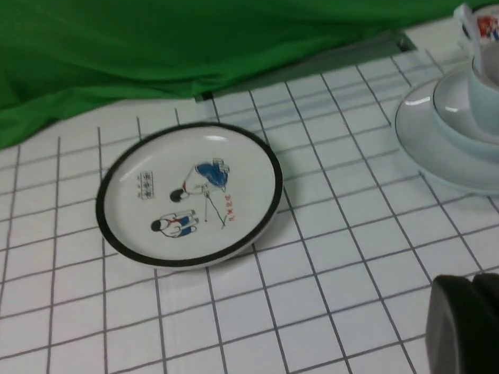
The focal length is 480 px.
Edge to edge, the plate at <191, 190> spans 188 millimeters.
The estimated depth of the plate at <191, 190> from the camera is 511 millimeters.
